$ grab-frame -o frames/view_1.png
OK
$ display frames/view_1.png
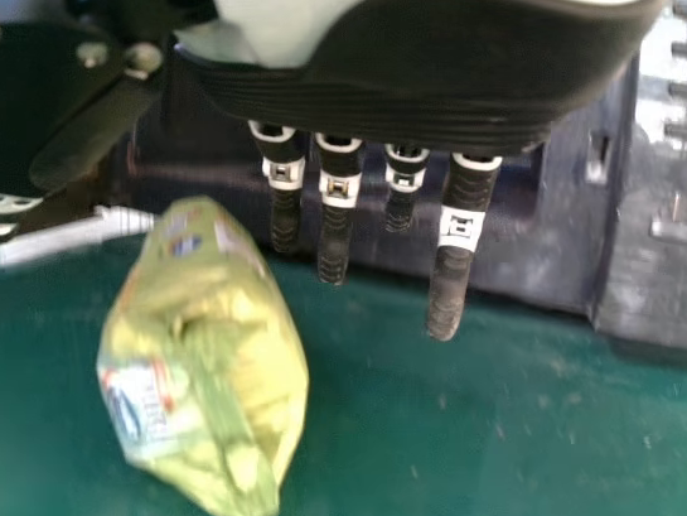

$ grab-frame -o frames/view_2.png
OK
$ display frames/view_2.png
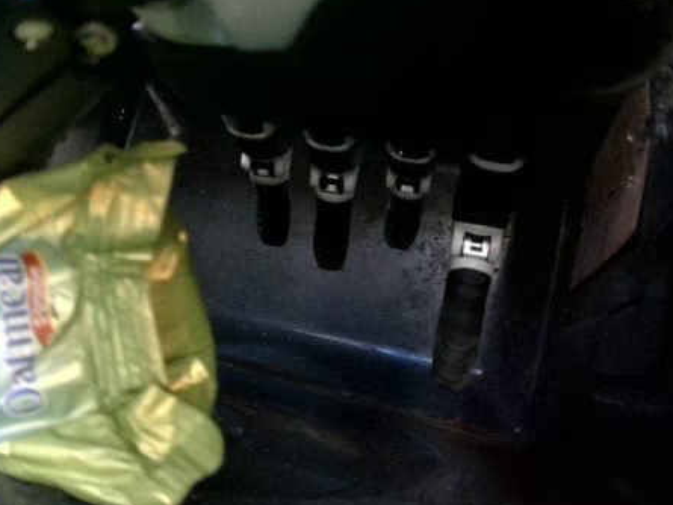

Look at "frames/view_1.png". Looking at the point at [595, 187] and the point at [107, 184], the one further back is the point at [107, 184].
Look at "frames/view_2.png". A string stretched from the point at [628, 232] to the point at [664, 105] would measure 3.6 cm.
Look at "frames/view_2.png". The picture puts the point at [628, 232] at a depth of 13.8 cm.
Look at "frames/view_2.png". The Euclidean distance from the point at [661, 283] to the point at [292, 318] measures 21.6 cm.
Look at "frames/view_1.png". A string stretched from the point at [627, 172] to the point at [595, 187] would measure 3.1 cm.
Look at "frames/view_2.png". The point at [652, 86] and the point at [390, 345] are 18.5 cm apart.
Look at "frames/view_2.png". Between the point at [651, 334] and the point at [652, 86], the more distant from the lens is the point at [652, 86].
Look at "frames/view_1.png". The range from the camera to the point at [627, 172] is 17.3 cm.
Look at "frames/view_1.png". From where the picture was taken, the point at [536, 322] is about 22.5 cm away.
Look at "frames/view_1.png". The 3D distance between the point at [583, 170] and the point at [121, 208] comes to 32.3 cm.
